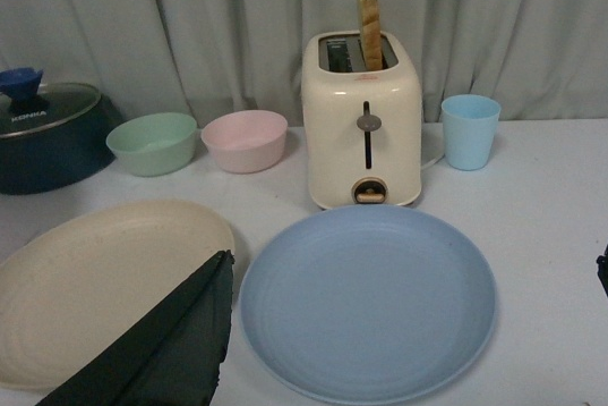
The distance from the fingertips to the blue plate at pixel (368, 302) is 33.0cm.
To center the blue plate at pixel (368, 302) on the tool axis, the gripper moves 0.3cm to the left and 25.4cm down.
